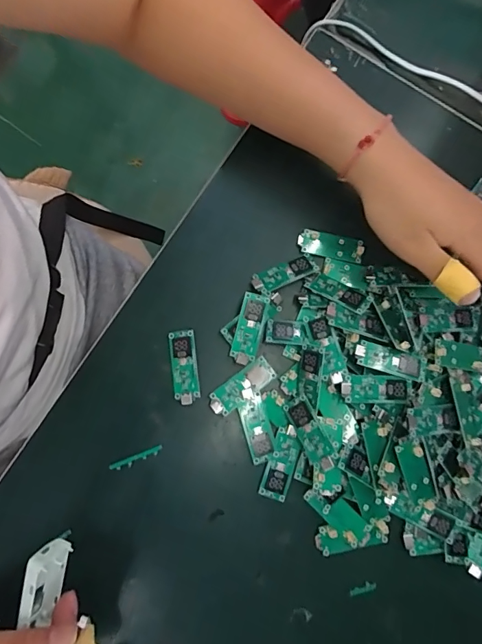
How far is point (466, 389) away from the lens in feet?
1.02

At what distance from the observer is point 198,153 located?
3.575ft

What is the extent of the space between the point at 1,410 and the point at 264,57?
32.6 cm

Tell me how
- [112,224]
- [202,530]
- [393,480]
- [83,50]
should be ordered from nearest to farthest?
1. [393,480]
2. [202,530]
3. [112,224]
4. [83,50]

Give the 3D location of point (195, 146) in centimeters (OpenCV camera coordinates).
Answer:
(-11.6, -44.2, 108.3)

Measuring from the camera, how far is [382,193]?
28.2cm

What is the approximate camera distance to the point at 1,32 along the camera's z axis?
96.4cm

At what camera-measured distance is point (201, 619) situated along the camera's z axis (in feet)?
1.00

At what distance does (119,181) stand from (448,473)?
3.529 feet

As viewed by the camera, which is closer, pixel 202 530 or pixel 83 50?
pixel 202 530

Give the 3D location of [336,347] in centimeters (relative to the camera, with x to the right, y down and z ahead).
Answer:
(6.8, 1.8, 30.7)

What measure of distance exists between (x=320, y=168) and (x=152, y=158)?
874 millimetres

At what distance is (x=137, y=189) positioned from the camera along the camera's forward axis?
114.4 cm

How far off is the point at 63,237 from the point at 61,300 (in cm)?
7.3

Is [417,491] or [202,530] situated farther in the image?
[202,530]

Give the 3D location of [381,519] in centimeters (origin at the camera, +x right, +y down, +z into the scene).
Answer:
(9.8, 13.7, 30.4)

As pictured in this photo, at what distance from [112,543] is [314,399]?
0.642ft

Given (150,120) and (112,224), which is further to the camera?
(150,120)

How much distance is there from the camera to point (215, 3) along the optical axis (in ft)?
0.91

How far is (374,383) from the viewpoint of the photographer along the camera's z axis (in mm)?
301

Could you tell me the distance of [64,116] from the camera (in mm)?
1071

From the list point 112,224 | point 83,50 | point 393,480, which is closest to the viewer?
point 393,480

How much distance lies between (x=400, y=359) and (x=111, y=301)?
30.0 cm
